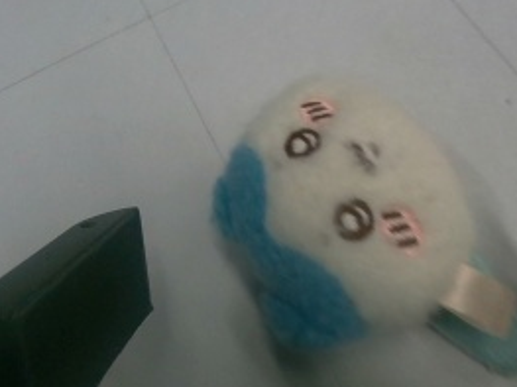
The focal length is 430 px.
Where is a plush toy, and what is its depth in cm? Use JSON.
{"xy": [341, 203], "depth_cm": 8.6}
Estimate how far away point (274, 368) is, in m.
0.108
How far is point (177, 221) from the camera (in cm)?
12.5
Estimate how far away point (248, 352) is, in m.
0.110
